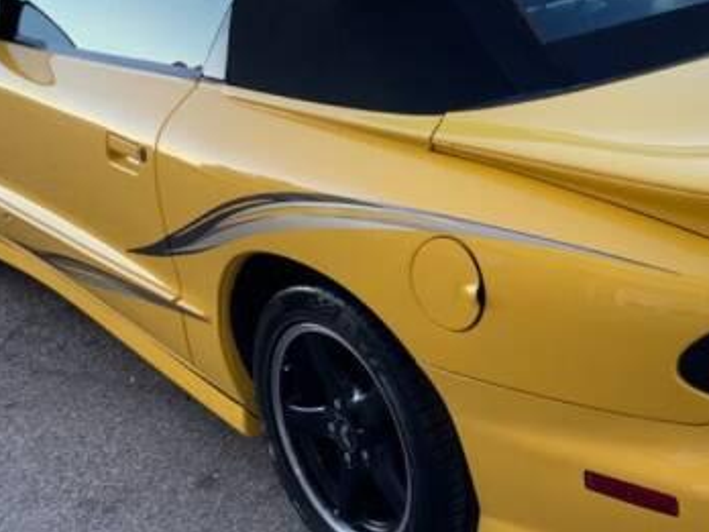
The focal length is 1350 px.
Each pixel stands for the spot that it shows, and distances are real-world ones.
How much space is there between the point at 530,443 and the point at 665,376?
1.11 feet

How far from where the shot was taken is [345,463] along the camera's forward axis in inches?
117

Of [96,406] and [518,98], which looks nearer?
[518,98]

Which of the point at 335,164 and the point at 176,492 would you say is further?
the point at 176,492

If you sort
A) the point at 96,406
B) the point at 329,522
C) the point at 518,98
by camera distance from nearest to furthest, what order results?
the point at 518,98
the point at 329,522
the point at 96,406

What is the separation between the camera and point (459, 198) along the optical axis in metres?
2.44

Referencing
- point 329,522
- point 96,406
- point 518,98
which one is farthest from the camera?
point 96,406

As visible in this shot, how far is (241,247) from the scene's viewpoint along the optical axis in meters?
2.99

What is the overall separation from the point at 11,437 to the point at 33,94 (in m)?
0.94

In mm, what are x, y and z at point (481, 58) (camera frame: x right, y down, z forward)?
(248, -404, 2634)

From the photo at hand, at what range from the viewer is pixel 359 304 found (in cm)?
273

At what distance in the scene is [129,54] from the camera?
353cm

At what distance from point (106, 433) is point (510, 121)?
182 cm

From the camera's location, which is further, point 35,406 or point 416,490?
point 35,406

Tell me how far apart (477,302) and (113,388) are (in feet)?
6.47

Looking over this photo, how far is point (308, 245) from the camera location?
277cm

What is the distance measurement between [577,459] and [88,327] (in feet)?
8.42

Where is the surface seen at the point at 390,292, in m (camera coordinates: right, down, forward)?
(0.07, 0.05, 2.58)

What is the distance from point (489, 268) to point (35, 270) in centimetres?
221

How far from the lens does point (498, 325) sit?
2367 mm

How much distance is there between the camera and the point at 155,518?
3.37 m

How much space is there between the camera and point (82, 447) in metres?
3.76

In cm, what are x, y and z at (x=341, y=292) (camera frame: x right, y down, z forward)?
(-3, 5, 276)
